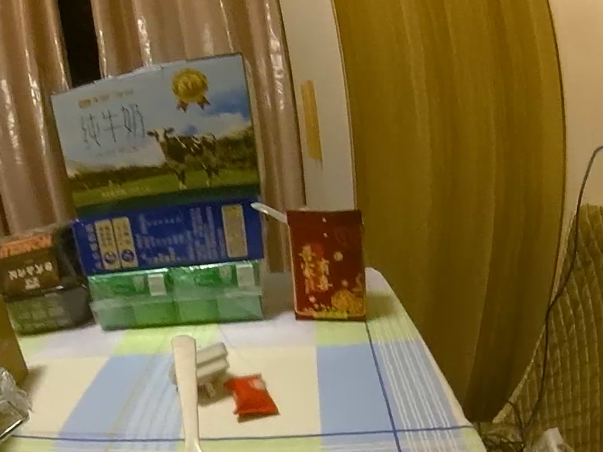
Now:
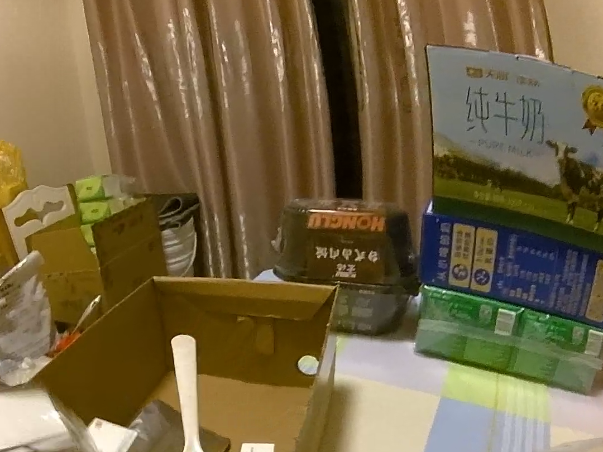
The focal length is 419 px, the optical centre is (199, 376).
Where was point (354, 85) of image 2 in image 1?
hidden
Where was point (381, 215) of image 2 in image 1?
[48, 234]
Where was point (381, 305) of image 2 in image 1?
[68, 302]
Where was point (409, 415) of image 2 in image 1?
[79, 375]
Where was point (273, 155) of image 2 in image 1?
[44, 196]
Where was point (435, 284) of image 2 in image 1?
[95, 273]
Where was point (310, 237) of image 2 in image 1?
[4, 266]
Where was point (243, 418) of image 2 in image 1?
out of view
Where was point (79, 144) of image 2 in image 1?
out of view
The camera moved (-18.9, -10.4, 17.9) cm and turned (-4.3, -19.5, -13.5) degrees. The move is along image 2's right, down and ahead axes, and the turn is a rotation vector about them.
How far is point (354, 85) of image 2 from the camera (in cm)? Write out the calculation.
Same point in image 1: hidden, so can't triangulate
Depth by eye: about 113.3 cm
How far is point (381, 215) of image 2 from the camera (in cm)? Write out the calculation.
Same point in image 1: (48, 234)
Lens distortion: too large to triangulate
Depth by eye: about 45.7 cm
